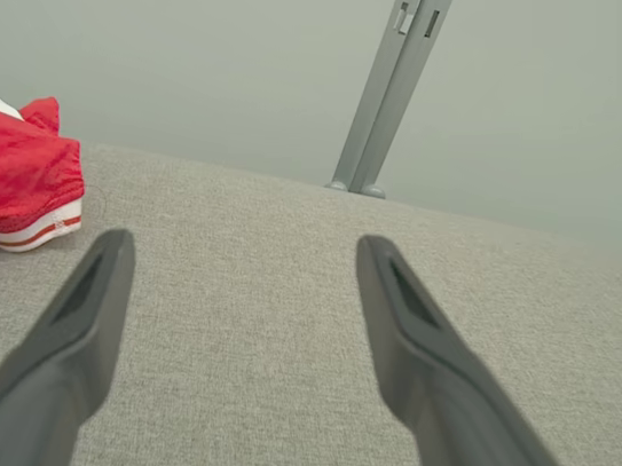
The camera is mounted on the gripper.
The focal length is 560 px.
From where the camera stands, is the spot at pixel column 525, row 2 or the spot at pixel column 18, row 46 closer?
Answer: The spot at pixel column 18, row 46
what's the real distance the spot at pixel column 160, row 405 to the spot at pixel column 517, row 300
[centimetres]
Answer: Approx. 26.8 cm
Give me the depth of the spot at pixel column 449, row 435. [centimetres]
Answer: Approx. 7.1 cm
what depth is the spot at pixel column 613, row 42 at
[centimetres]
Answer: Approx. 78.0 cm
which one closer to camera, the spot at pixel column 291, row 62 or the spot at pixel column 160, row 405?
Answer: The spot at pixel column 160, row 405
Say how far the spot at pixel column 291, row 62 is from the spot at pixel column 449, row 435. [centimetres]
Answer: Approx. 68.3 cm
